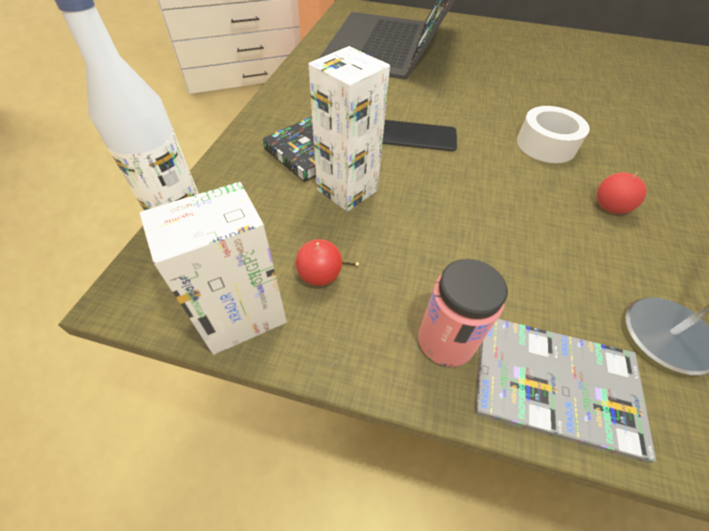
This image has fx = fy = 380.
From the lens, the phone at pixel (420, 135) is about 28 inches away.
By my estimate, the jar at pixel (462, 311) is 14 inches from the camera.
The camera sees the spot at pixel (533, 373) at a depth of 17 inches.
Relative to the camera, the book at pixel (564, 389) sits at a depth of 16 inches.
Measured from the camera, the bottle at pixel (128, 114) is 16 inches away.
